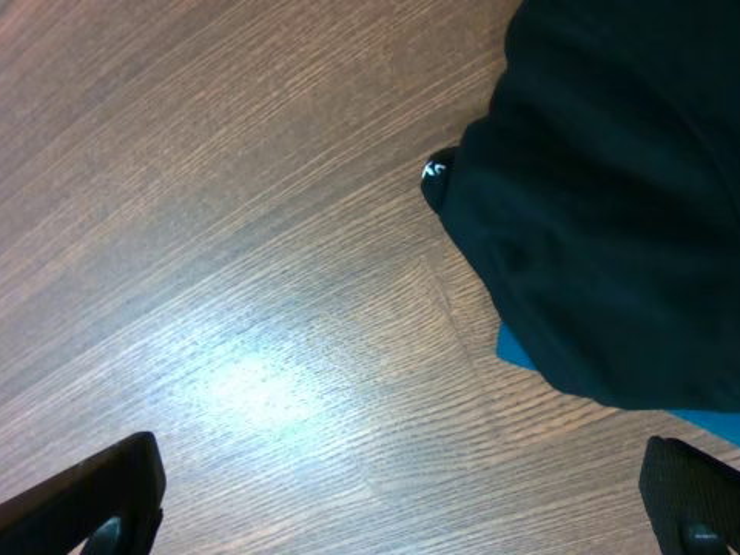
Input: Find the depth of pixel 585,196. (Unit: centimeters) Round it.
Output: about 18 centimeters
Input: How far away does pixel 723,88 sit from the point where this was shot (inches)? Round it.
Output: about 7 inches
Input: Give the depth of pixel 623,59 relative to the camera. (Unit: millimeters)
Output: about 188 millimeters
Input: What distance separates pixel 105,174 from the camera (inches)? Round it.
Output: about 13 inches
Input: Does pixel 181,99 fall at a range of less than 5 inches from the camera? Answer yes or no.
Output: no
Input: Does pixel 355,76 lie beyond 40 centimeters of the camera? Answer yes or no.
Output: no
